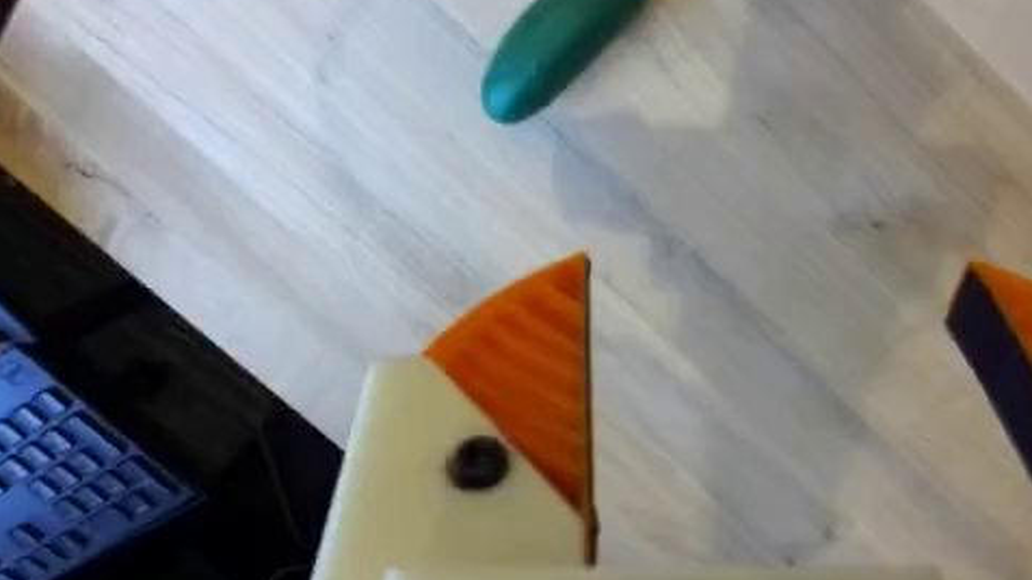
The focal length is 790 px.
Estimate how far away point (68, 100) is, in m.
0.41
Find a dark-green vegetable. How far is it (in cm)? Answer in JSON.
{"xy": [567, 35], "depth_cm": 33.6}
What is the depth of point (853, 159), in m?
0.35
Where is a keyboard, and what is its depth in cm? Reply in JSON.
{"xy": [3, 483], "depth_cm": 47.3}
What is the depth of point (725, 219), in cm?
36.7
